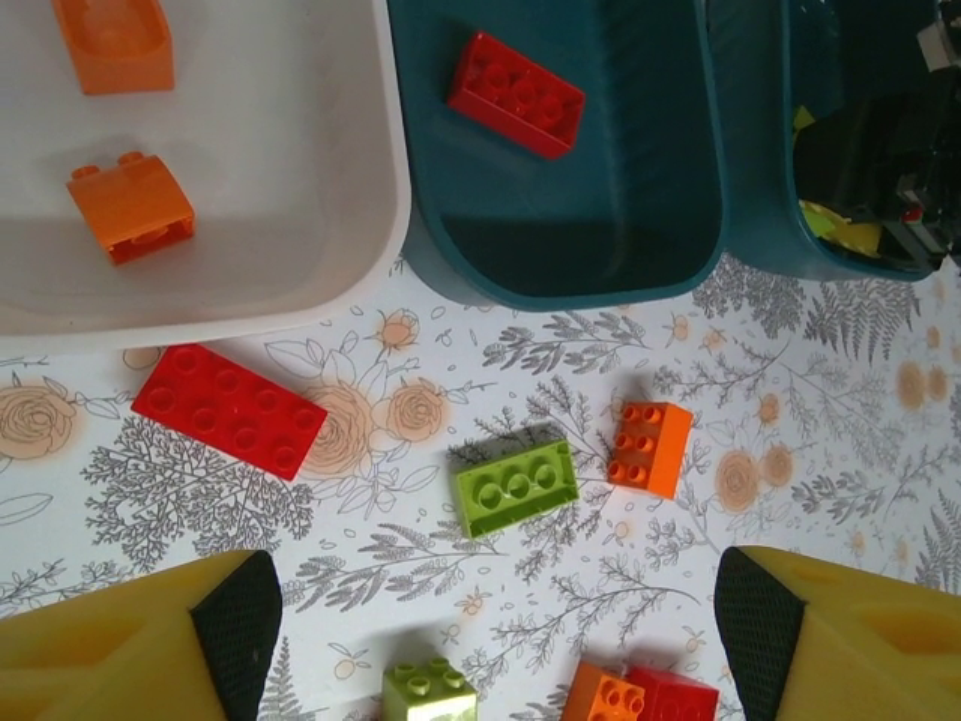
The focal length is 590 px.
- Suppose the picture is mirrored top-to-bottom. Is the orange brick near (649, 445) then to the left or right of the long red brick near (230, 410)?
= right
- Sweeping your eyes across the image from left to right, which do you reach first, the lime brick near (518, 478) or the long red brick near (230, 410)?
= the long red brick
